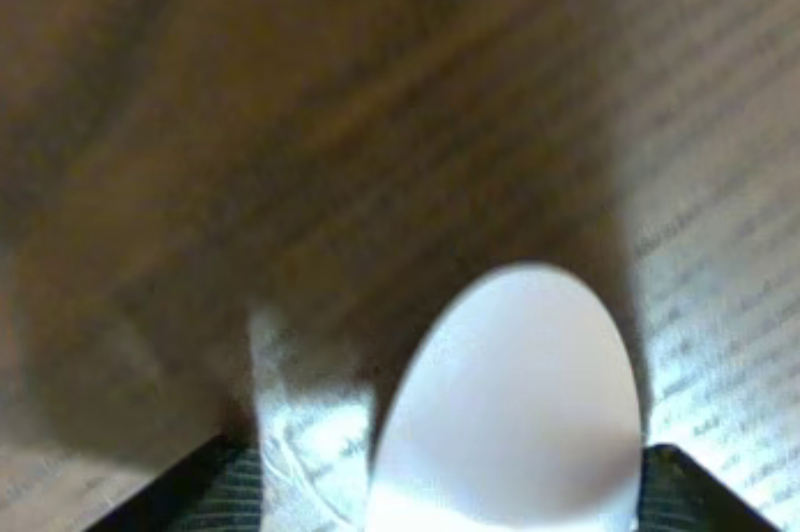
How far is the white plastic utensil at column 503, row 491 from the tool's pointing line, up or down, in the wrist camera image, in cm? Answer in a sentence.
In the end effector's frame, the white plastic utensil at column 503, row 491's up/down displacement from the approach line is 0.2 centimeters up.
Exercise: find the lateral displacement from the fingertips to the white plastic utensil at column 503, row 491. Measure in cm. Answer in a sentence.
Measured left/right from the fingertips, the white plastic utensil at column 503, row 491 sits 0.8 centimeters to the right.
